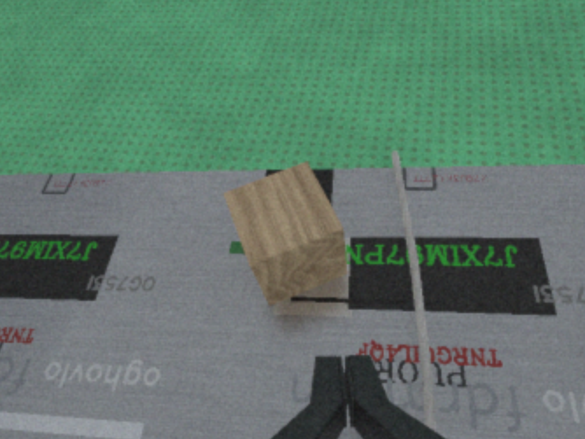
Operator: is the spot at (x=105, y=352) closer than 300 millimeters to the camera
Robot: Yes
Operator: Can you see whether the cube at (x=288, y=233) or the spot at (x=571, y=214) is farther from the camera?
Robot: The spot at (x=571, y=214)
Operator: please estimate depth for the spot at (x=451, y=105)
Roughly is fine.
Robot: 286 millimeters
